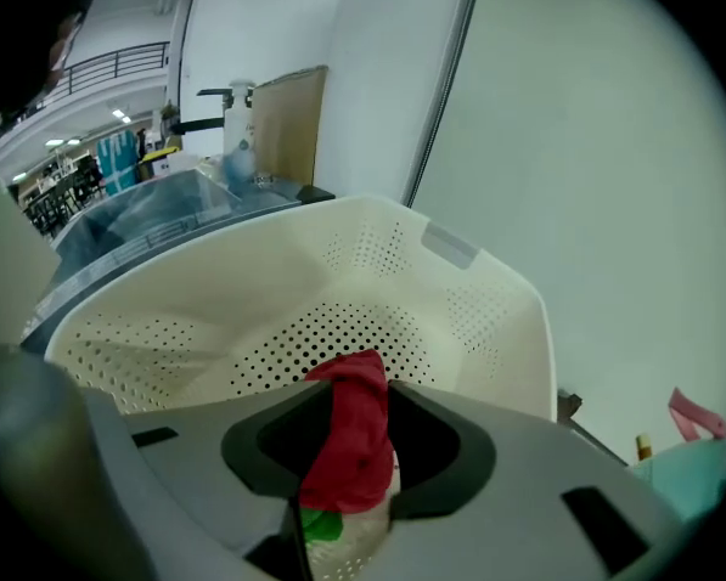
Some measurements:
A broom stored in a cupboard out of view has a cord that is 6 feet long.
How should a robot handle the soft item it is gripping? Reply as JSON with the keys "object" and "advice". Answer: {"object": "red cloth", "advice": "Keep a firm but gentle pinch and lift it clear of the rim so it does not snag."}
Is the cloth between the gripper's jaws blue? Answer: No, the cloth between the jaws is red.
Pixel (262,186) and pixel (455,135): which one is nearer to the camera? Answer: pixel (262,186)
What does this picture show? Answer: A gripper holds a red cloth over a cream-coloured basket with small holes, with a pump bottle and a cardboard piece in the background.
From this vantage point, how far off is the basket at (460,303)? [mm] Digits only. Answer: 232
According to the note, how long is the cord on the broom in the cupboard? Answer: 6 feet
